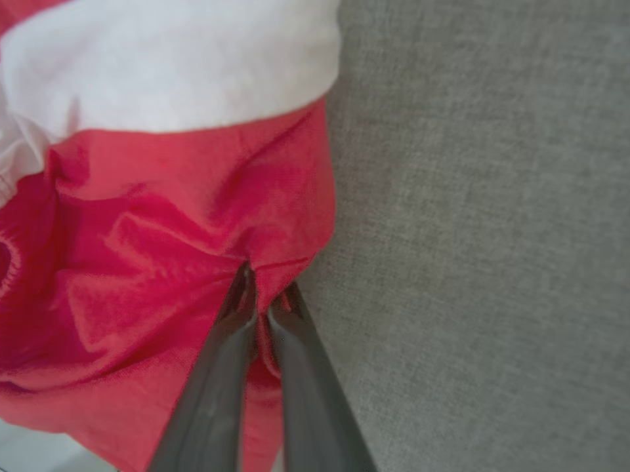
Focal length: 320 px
### Guess how far the spot at (483, 175) is from the lens. (in cm) Tell me briefly.
Roughly 7.4 cm.

### Guess how far the spot at (371, 321) is from the lens. (in cm) Tell me briefly.
Roughly 9.1 cm.

### Guess how far the spot at (472, 59) is from the lens. (in cm) Tell me briefly.
Roughly 7.0 cm.

### Guess how far the spot at (553, 280) is from the lens. (in cm) Tell me briefly.
Roughly 7.5 cm.

### Guess how far the spot at (402, 208) is from the lens. (in cm) Tell me briefly.
Roughly 8.2 cm.

